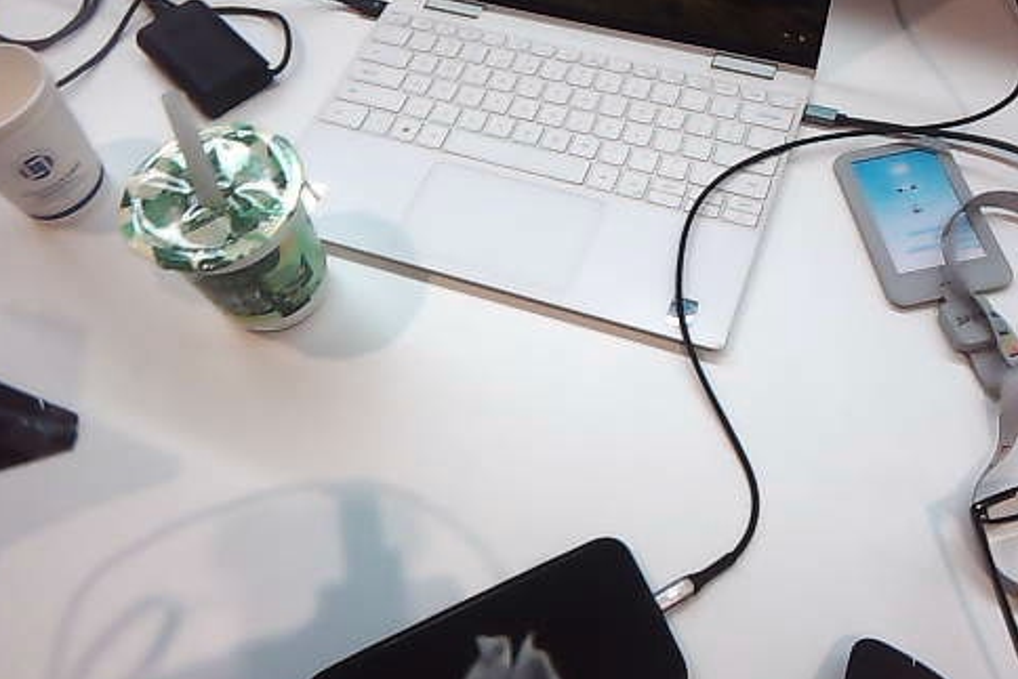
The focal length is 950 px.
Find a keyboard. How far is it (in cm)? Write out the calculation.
Position in the image: (608, 125)
Opposite edges: (352, 67), (753, 153)
Apparent span = √((753 - 352)² + (153 - 67)²) = 410 px
Real span ≈ 27.5 cm
Distance = focal length · real span / apparent span = 950 · 27.5 / 410 = 63.7 cm
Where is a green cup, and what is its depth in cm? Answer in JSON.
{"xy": [249, 251], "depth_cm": 46.2}
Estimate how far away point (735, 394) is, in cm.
50.6
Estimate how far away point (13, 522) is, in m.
0.499
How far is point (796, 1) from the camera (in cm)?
59.0
